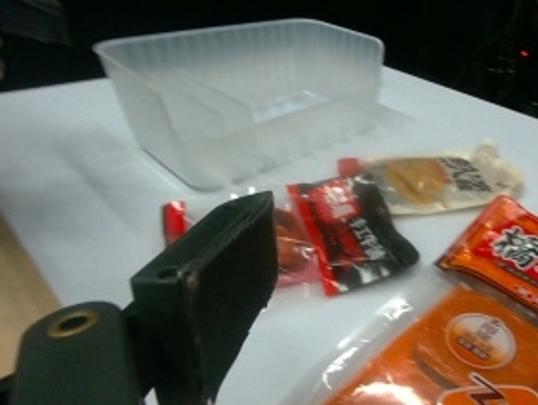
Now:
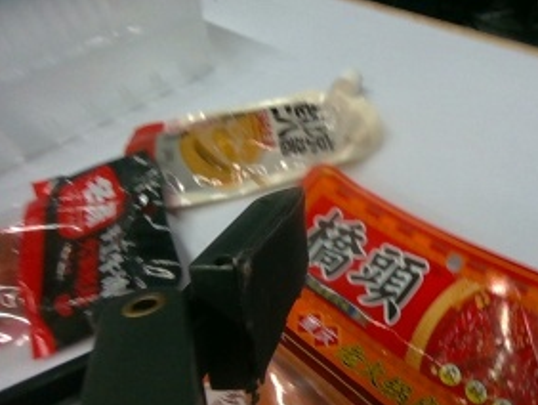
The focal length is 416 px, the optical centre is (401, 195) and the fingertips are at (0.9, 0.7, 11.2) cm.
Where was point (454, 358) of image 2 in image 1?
out of view
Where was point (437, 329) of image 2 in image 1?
out of view
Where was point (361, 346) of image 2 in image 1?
out of view
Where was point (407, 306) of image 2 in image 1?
out of view
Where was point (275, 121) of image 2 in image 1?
[447, 166]
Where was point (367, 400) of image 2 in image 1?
out of view
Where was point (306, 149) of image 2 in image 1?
[472, 188]
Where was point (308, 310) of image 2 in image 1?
[517, 284]
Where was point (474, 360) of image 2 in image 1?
out of view
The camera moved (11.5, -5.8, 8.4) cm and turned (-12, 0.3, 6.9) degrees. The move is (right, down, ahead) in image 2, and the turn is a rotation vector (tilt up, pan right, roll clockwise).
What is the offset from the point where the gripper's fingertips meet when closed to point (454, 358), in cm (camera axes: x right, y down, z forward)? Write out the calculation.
Same point in image 1: out of view, so can't triangulate
Depth by eye ≈ 16.6 cm
Right of the camera = (x - centre x) × depth / focal length = (454 - 401) × 16.6 / 416 = 2.1 cm
Down from the camera = (y - centre y) × depth / focal length = (358 - 195) × 16.6 / 416 = 6.5 cm
From the fingertips = (right, down, depth) - fingertips = (2.1, 6.5, 16.6) - (0.9, 0.7, 11.2) = (1.2, 5.8, 5.4) cm
Between the fingers? no
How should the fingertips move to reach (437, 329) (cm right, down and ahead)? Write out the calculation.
Same point in image 1: out of view, so can't triangulate
Depth by eye ≈ 17.4 cm
Right of the camera = (x - centre x) × depth / focal length = (437 - 401) × 17.4 / 416 = 1.5 cm
Down from the camera = (y - centre y) × depth / focal length = (329 - 195) × 17.4 / 416 = 5.6 cm
From the fingertips = (right, down, depth) - fingertips = (1.5, 5.6, 17.4) - (0.9, 0.7, 11.2) = (0.6, 4.9, 6.2) cm
Between the fingers? no
